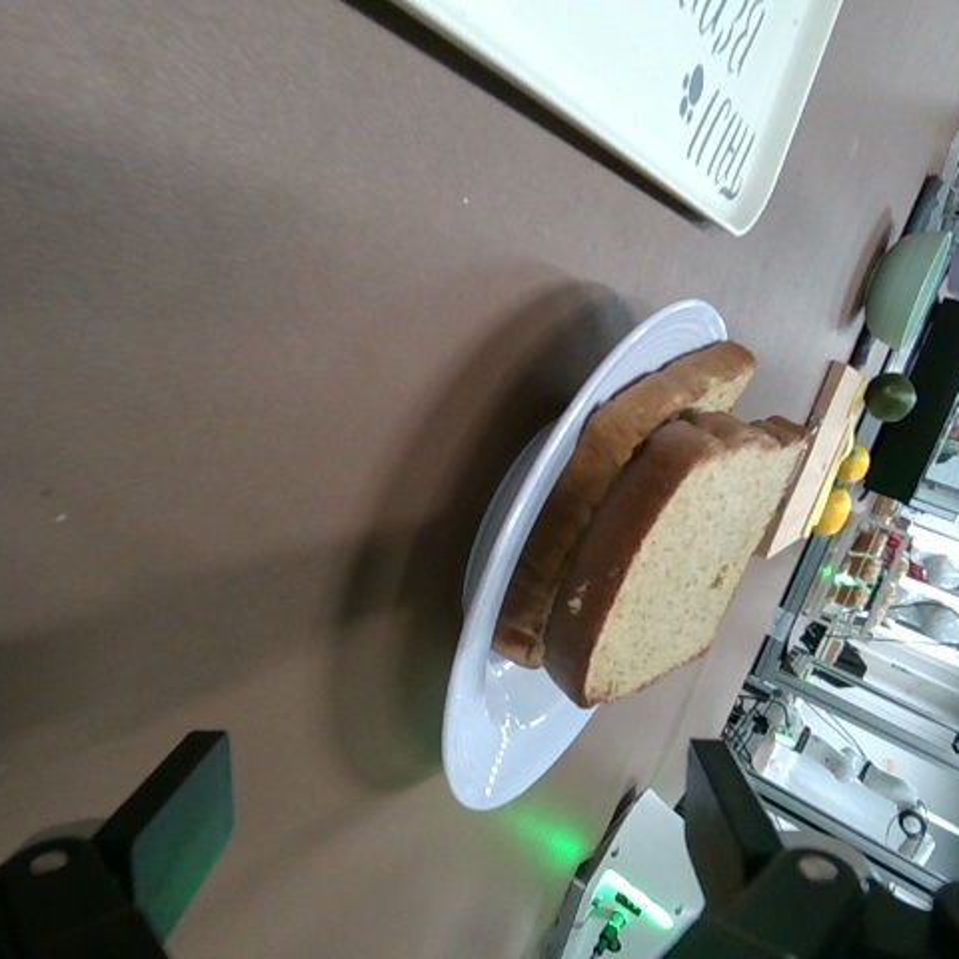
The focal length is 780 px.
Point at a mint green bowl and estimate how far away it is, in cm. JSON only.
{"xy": [906, 280], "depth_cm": 81.0}
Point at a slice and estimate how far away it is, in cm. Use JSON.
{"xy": [674, 534], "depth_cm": 24.9}
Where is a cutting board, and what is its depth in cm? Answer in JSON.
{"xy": [838, 400], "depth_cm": 87.6}
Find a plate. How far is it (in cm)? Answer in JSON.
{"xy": [510, 724], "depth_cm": 32.0}
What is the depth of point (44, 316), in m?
0.124
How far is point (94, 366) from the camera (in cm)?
13.4
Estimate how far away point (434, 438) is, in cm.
23.4
